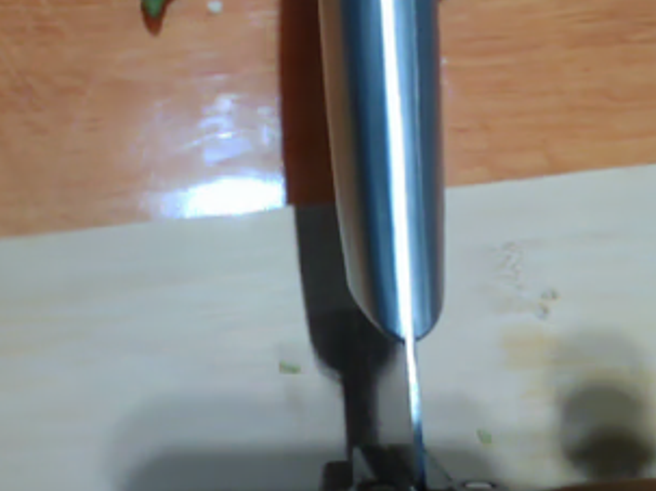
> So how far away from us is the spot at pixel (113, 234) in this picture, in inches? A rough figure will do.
10 inches
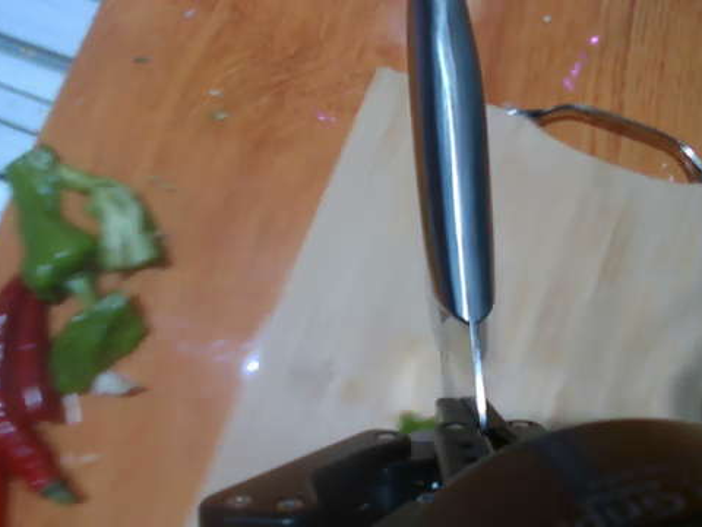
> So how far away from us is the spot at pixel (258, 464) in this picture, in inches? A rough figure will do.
12 inches
